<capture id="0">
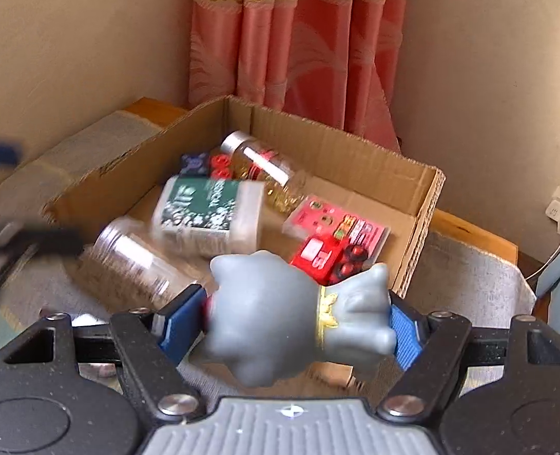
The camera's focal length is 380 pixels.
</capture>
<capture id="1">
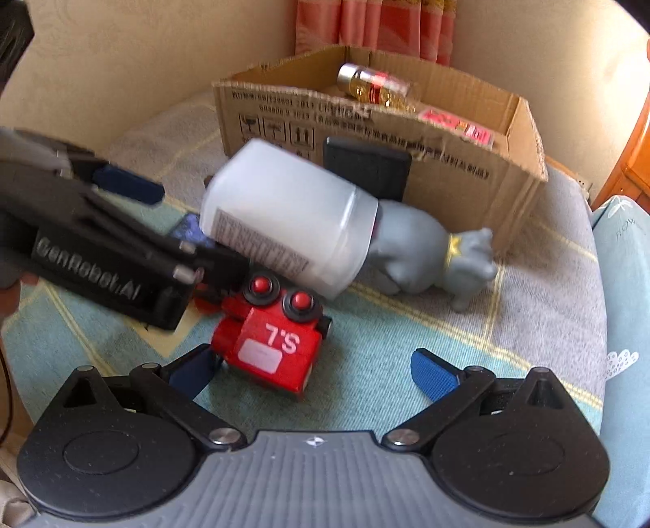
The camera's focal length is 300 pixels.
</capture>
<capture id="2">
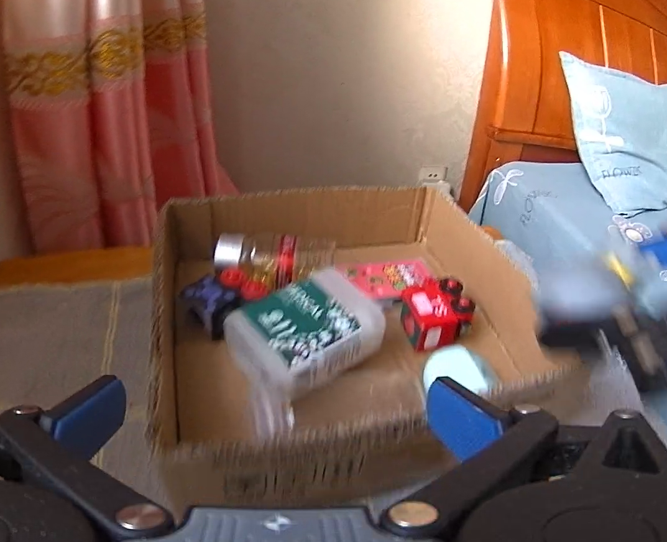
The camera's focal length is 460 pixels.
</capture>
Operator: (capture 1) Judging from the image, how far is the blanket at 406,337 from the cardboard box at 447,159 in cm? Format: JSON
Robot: {"estimate_cm": 10.8}
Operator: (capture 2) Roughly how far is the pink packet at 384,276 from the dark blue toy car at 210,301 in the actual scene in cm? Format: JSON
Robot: {"estimate_cm": 14.9}
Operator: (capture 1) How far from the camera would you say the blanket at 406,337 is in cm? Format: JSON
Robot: {"estimate_cm": 16.1}
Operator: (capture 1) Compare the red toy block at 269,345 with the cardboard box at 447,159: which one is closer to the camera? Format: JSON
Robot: {"estimate": "red toy block"}
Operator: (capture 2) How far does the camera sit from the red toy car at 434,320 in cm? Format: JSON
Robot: {"estimate_cm": 31.4}
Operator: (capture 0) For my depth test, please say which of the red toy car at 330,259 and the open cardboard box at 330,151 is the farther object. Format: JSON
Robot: {"estimate": "open cardboard box"}
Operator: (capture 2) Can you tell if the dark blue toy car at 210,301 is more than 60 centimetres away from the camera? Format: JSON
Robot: {"estimate": false}
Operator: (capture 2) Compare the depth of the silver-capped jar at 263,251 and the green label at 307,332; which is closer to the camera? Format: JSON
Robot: {"estimate": "green label"}
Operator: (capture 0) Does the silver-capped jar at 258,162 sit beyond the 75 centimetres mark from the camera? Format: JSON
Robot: {"estimate": false}
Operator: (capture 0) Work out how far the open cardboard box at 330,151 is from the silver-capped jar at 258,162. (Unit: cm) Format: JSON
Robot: {"estimate_cm": 8.2}
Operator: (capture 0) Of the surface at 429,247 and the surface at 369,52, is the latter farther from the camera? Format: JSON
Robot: {"estimate": true}
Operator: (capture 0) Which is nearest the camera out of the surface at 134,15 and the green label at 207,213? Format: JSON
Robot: {"estimate": "green label at 207,213"}
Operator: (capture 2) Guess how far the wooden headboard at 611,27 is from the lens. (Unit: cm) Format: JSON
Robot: {"estimate_cm": 98.8}
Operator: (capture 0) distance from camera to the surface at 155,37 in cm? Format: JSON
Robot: {"estimate_cm": 51.4}
